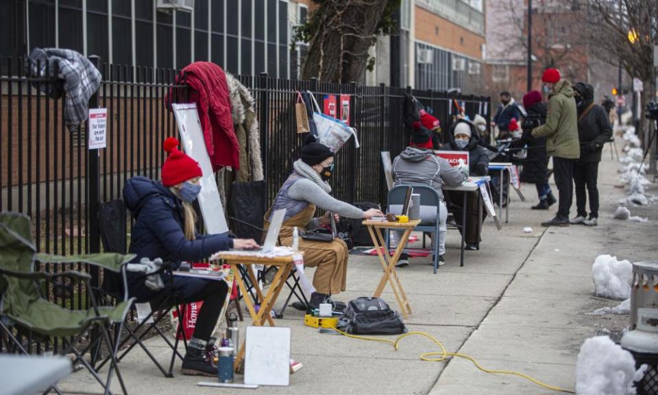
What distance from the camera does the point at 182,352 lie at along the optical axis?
23.4 feet

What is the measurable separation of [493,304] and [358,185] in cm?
528

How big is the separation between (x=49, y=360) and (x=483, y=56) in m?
63.7

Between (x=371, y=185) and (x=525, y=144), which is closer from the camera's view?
(x=371, y=185)

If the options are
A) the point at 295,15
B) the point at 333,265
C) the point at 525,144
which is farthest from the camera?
the point at 295,15

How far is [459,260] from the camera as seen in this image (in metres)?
11.7

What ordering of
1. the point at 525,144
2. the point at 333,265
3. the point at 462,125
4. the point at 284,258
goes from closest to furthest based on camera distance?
the point at 284,258 < the point at 333,265 < the point at 462,125 < the point at 525,144

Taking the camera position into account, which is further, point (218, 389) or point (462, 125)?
point (462, 125)

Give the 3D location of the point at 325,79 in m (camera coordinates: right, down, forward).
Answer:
(-0.05, -2.03, 17.20)

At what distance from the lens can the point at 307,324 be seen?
798 centimetres

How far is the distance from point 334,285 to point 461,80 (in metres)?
50.3

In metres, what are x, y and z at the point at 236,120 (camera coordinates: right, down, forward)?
(-0.84, -0.70, 9.11)

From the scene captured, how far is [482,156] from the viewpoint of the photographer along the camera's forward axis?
13664mm

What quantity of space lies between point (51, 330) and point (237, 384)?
4.56ft

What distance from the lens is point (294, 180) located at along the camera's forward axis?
27.0 ft

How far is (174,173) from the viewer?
6.19 m

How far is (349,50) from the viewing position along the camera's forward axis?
57.4 feet

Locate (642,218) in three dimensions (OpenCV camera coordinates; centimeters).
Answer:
(518, 35, 1656)

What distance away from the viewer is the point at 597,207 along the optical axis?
15.1 metres

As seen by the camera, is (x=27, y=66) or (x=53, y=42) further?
(x=53, y=42)

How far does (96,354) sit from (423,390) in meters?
2.02

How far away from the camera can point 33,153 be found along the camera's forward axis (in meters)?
12.9

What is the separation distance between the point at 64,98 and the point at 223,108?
2.27m
